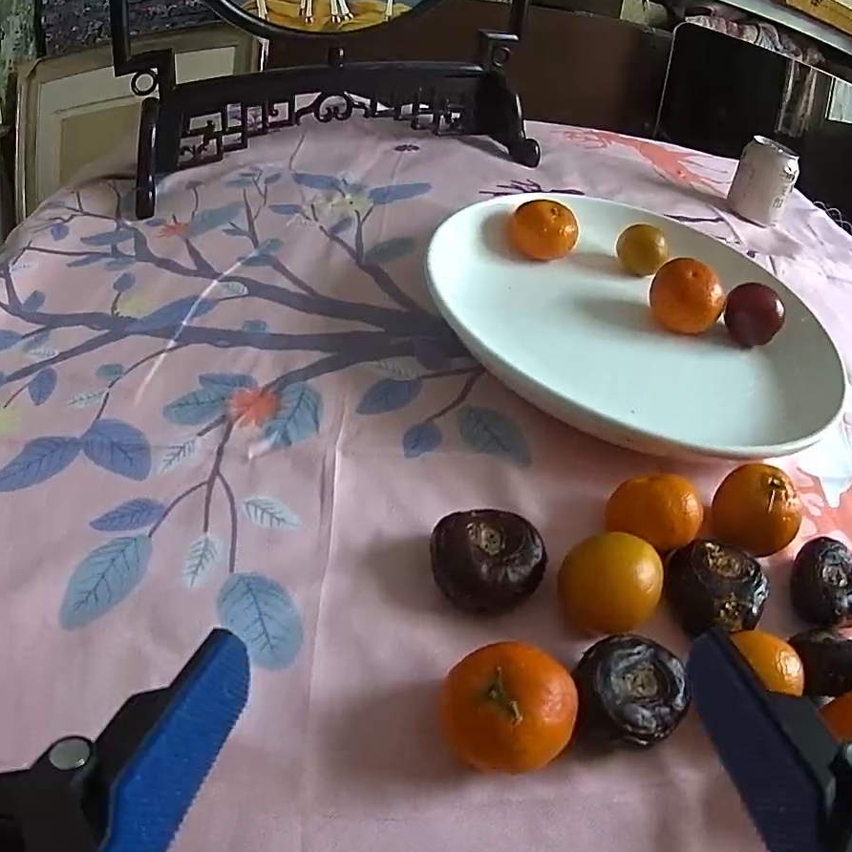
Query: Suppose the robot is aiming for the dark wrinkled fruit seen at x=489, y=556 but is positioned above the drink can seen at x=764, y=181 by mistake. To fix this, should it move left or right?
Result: left
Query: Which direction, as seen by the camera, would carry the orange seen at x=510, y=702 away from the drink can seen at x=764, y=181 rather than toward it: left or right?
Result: left
